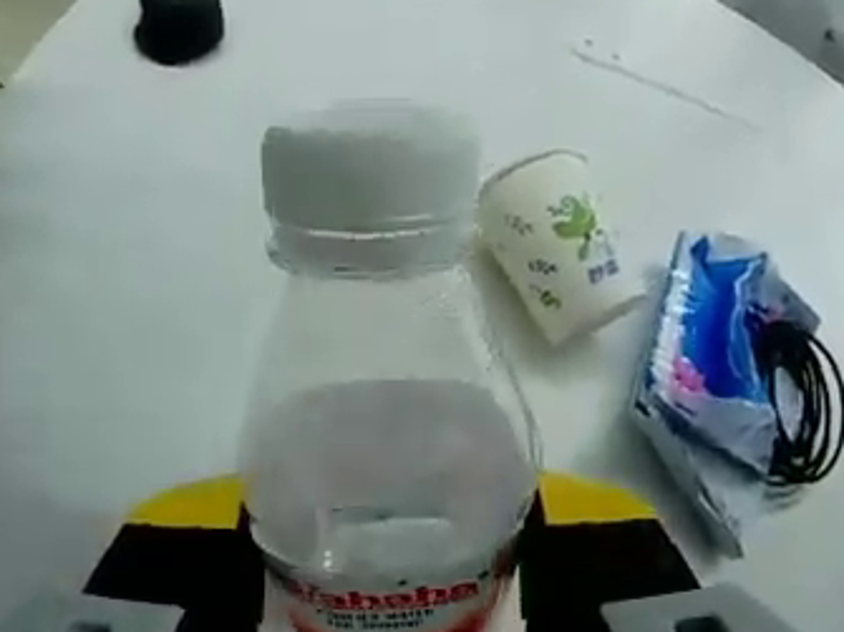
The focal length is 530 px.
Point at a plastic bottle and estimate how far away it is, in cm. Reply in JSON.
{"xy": [391, 449], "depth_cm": 7.7}
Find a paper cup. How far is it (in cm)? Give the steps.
Position in the image: (542, 227)
Edge pixels: (519, 165), (590, 329)
Size in the image = sqrt((590 - 519)**2 + (329 - 165)**2) = 179 px
Physical size ~ 8.3 cm
Depth = focal length * physical size / size in the image = 530 * 8.3 / 179 = 24.6 cm
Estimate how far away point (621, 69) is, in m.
0.503
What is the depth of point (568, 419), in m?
0.236
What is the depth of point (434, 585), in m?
0.076
